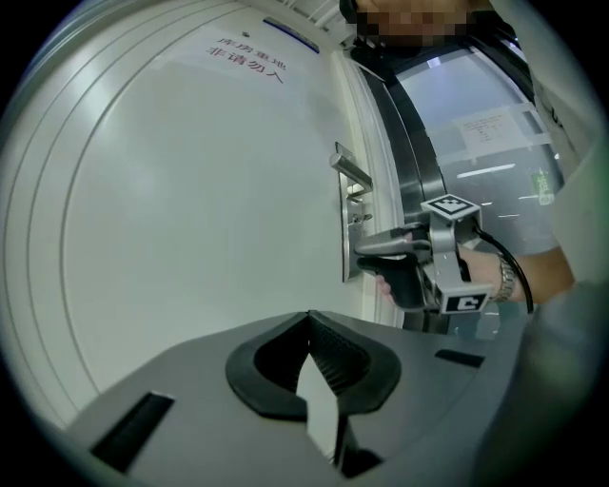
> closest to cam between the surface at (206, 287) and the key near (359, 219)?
The surface at (206, 287)
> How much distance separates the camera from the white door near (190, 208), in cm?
13.6 centimetres
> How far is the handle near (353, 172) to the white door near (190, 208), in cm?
24.4 centimetres
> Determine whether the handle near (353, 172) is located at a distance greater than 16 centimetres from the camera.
Yep
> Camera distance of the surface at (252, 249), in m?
0.183 metres
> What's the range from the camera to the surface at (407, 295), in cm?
16.1 centimetres
